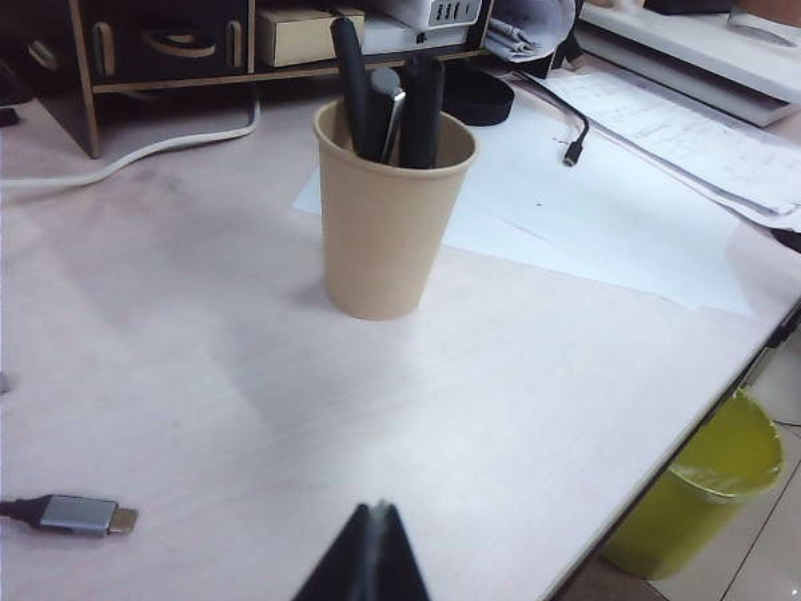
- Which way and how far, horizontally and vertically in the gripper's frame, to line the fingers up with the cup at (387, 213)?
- 0.015 meters left and 0.022 meters down.
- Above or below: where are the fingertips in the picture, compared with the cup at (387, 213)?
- Below.
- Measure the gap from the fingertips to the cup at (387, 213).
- Approximately 0.183 meters.
